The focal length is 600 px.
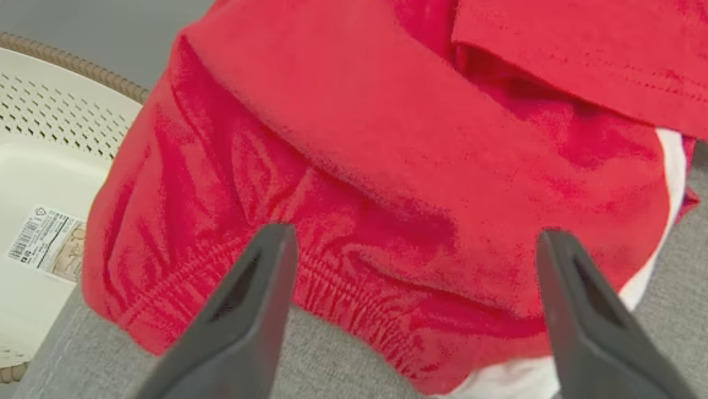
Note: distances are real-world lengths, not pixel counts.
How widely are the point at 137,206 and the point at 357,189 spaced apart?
0.07m

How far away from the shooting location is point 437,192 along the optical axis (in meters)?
0.14

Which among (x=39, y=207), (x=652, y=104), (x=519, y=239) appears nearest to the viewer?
(x=519, y=239)

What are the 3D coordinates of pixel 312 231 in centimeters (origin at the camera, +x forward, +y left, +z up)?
(15.9, 1.1, -0.9)

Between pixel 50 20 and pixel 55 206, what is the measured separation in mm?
236

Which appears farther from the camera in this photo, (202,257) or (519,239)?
(202,257)

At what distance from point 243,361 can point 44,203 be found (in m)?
0.58

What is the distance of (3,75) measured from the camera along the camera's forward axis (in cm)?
51.2

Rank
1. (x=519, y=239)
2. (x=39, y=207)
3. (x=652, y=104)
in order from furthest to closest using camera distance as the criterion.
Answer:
(x=39, y=207) > (x=652, y=104) > (x=519, y=239)

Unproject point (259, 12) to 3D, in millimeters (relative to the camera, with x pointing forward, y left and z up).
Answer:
(164, 25, 50)

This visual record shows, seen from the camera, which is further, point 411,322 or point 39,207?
point 39,207

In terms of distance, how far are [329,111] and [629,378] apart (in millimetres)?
96

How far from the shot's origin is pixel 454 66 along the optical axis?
169mm

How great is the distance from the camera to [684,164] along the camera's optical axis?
0.17 metres

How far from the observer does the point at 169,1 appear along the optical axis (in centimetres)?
69.5

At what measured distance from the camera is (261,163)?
6.52 inches

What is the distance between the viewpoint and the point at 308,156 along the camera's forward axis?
0.15 metres

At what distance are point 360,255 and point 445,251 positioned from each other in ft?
0.07

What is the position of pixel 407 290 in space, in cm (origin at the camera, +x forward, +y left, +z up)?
(15.0, -1.4, -2.3)

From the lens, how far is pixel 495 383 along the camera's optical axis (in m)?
0.14

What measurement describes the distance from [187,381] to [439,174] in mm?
84

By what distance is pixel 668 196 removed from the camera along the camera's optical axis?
15.5cm
